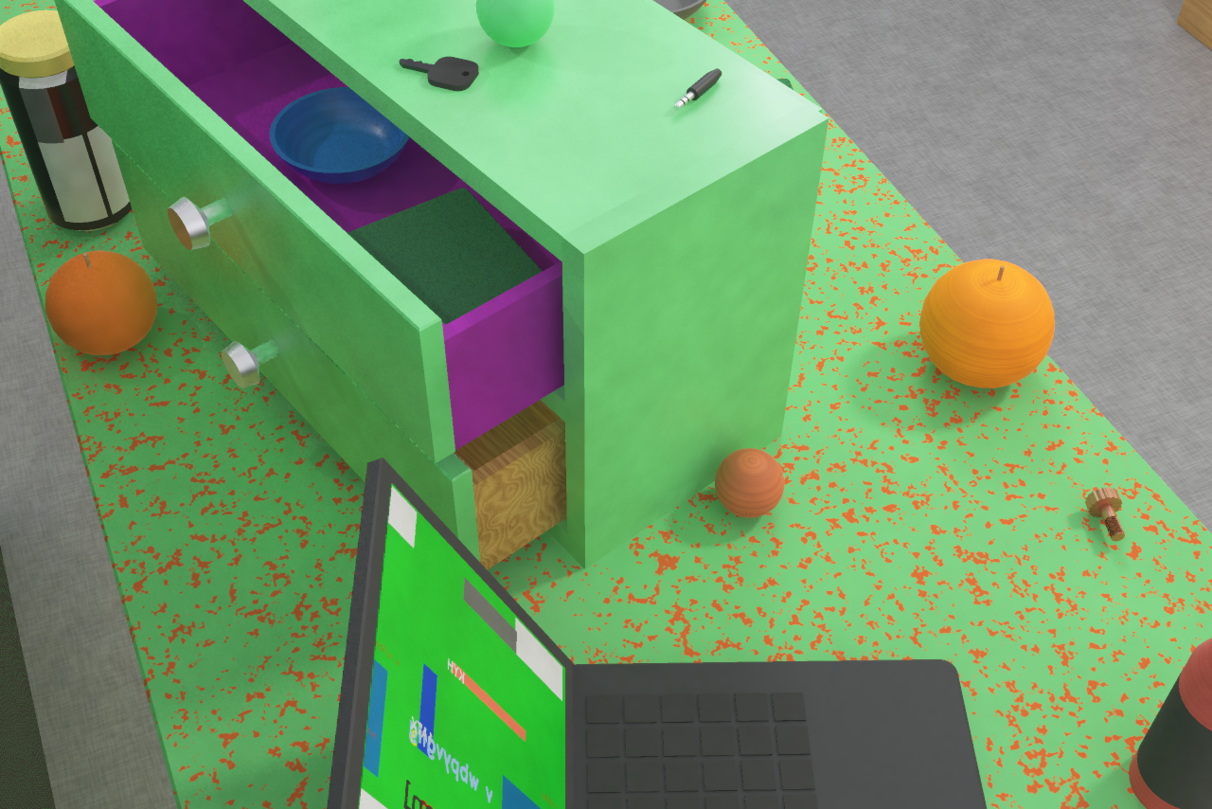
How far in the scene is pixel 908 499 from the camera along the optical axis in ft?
2.772

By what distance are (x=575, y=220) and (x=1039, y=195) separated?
1907mm

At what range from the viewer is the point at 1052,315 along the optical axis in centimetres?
87.2

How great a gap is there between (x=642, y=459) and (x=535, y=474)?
59mm

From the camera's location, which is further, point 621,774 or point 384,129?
point 384,129

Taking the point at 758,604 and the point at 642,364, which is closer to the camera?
the point at 642,364

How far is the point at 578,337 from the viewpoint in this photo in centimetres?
67.9

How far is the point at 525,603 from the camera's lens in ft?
2.602

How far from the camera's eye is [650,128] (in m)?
0.698

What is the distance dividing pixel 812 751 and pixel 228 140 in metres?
0.421

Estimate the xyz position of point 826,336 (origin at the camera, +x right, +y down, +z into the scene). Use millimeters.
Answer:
(143, -44, 935)

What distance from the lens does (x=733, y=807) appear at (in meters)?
0.699

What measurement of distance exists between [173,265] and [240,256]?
0.169 metres

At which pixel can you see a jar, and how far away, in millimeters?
(59, 126), 927 millimeters

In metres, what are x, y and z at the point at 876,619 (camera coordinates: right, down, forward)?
(0.148, 0.117, 0.789)

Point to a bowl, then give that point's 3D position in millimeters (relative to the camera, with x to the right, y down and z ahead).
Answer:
[335,136], at (-161, -159, 858)

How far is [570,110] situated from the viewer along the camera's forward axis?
0.708 metres

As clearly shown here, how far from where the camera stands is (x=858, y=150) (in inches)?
42.03

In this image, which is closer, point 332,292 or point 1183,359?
point 332,292
